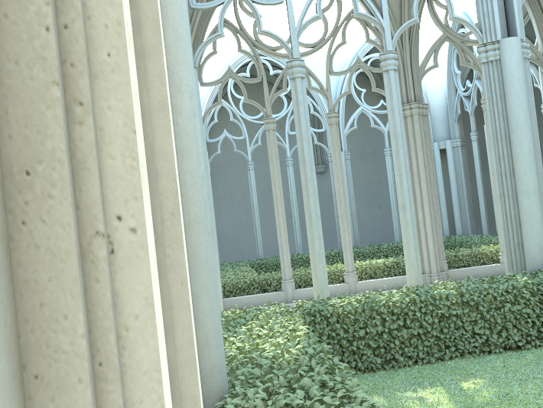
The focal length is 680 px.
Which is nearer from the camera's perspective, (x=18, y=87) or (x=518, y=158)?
(x=18, y=87)

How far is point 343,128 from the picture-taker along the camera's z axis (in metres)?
22.3

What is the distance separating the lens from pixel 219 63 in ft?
78.7

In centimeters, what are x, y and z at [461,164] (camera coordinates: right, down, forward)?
(619, -130, 2177)

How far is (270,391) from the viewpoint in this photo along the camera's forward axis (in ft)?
13.7

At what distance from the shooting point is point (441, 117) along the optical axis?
2276cm

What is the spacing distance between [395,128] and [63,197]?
351 inches

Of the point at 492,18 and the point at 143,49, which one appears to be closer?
the point at 143,49

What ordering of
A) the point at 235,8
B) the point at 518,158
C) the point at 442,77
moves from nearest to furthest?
the point at 518,158 < the point at 235,8 < the point at 442,77

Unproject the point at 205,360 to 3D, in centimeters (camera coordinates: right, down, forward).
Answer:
(-40, 95, 413)

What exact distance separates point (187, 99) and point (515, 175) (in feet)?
20.3

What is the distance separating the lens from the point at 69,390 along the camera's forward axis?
41 centimetres

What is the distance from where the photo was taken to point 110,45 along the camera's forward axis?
1.46ft

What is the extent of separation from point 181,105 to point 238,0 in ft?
33.3

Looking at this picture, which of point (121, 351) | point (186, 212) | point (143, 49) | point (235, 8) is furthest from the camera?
point (235, 8)

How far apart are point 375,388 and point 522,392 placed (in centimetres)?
153

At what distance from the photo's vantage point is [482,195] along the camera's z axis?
66.7 feet

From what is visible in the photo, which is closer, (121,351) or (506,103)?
(121,351)

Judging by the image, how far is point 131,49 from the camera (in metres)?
0.48

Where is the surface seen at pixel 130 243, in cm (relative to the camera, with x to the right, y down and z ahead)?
(-9, 3, 44)

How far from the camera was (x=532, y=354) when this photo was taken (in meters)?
7.71

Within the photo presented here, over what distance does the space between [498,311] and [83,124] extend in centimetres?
815

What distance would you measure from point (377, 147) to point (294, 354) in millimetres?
22164
